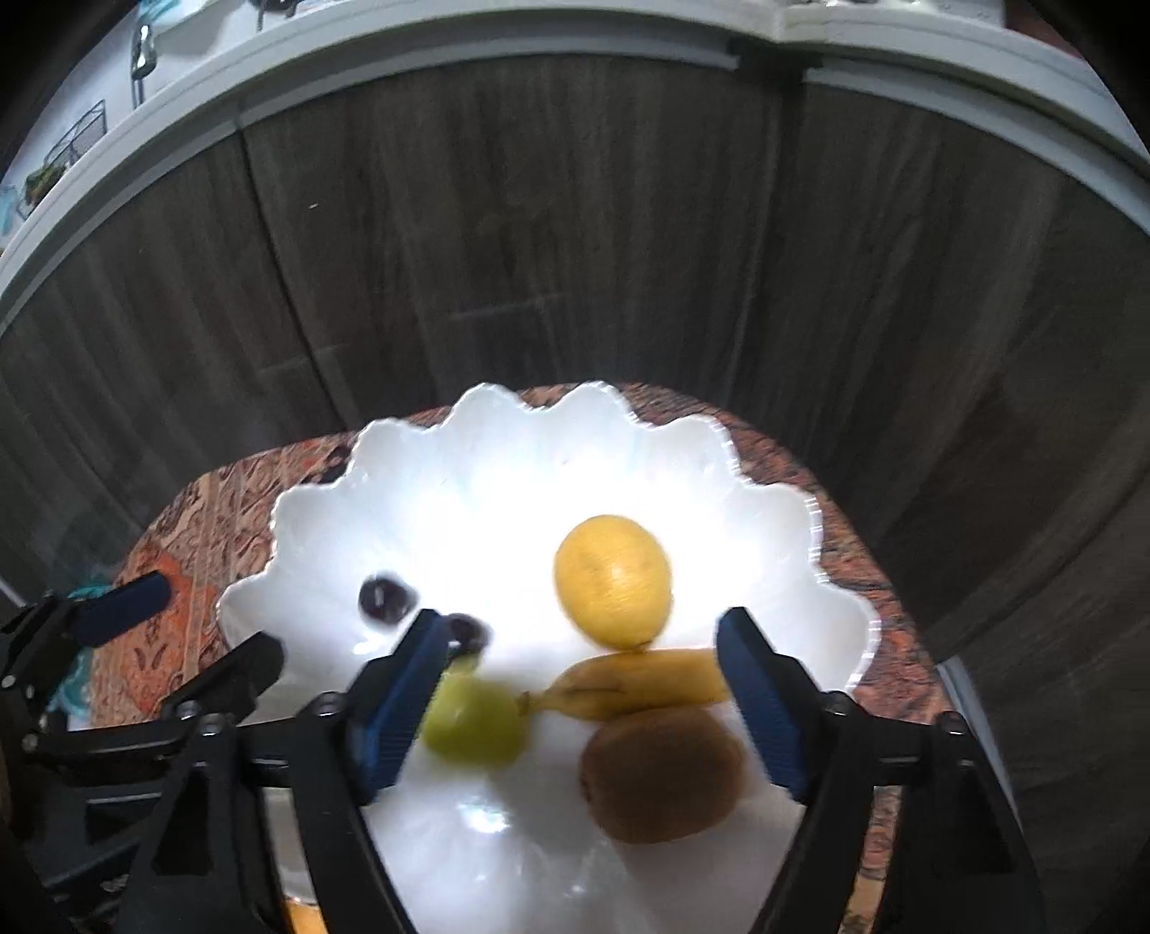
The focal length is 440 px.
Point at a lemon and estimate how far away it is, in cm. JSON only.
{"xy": [613, 580], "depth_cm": 17.8}
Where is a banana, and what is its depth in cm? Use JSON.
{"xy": [647, 683], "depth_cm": 17.1}
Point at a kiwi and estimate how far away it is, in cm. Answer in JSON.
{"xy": [662, 773], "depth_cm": 13.0}
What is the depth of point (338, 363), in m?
0.359
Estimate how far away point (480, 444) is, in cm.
24.0
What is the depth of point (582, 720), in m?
0.176
